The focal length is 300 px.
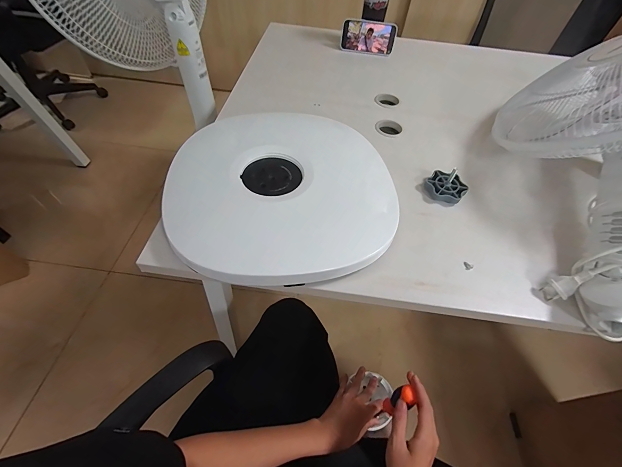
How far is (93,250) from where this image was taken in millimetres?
1419

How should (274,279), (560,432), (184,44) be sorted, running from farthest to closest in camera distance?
(560,432) > (184,44) > (274,279)

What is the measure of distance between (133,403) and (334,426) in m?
0.339

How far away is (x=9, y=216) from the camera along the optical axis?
135.7 cm

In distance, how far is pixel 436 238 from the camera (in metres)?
0.508

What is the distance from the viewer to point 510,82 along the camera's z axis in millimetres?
803

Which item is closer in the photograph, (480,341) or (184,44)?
(184,44)

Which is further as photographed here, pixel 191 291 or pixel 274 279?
pixel 191 291

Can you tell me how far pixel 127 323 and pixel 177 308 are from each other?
0.192 m

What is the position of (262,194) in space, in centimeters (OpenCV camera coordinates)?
(-7.8, -6.4, 48.4)

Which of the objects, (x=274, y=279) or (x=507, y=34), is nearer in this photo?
(x=274, y=279)

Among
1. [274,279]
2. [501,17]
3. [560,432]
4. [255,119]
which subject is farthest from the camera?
[501,17]

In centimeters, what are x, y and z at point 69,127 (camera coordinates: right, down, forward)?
(-138.3, -60.5, 170.7)

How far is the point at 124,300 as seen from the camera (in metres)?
1.134

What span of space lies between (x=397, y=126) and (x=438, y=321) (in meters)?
0.789

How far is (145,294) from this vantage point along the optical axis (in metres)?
1.140

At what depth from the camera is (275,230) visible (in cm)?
48.8

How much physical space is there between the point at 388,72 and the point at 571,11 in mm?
1173

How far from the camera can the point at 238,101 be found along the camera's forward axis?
2.345 ft

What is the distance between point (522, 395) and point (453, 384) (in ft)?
0.668

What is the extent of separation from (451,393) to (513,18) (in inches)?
65.93

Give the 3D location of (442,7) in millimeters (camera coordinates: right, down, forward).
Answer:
(658, -1132, 1489)

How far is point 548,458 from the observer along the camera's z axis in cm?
84.0
